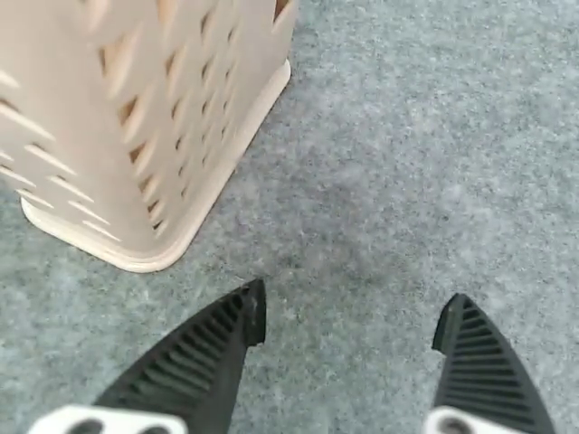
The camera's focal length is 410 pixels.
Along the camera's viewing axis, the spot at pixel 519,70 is 22.4 cm out.
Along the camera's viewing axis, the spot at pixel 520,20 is 24.4 cm out.
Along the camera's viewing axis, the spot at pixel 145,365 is 8.8 cm out.
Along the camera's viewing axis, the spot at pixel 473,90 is 21.4 cm out.
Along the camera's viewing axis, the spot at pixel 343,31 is 22.1 cm out.
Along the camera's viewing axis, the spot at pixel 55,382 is 13.6 cm out.
